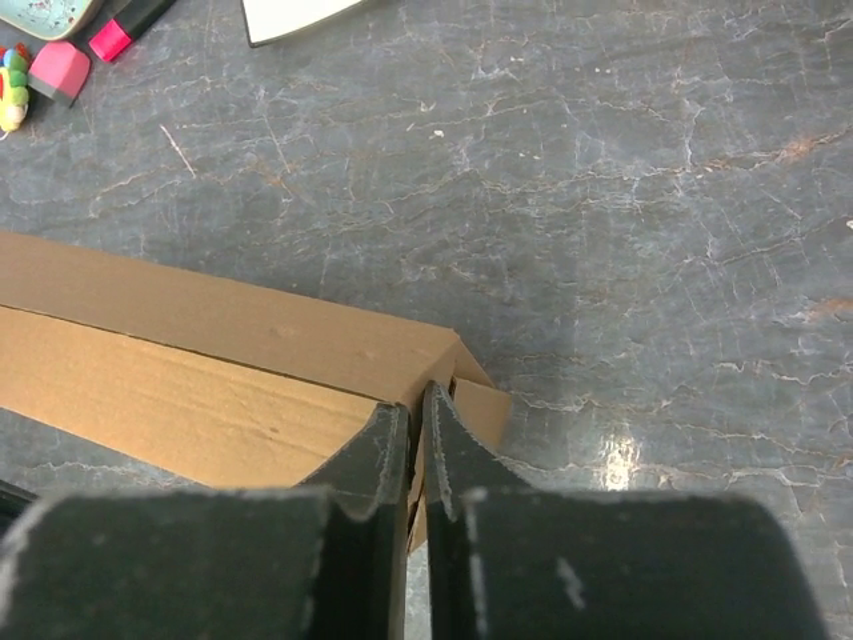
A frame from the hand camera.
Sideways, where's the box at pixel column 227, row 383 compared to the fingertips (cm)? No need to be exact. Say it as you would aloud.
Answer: Six centimetres left
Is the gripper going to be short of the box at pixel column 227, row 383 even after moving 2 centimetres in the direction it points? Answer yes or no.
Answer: No
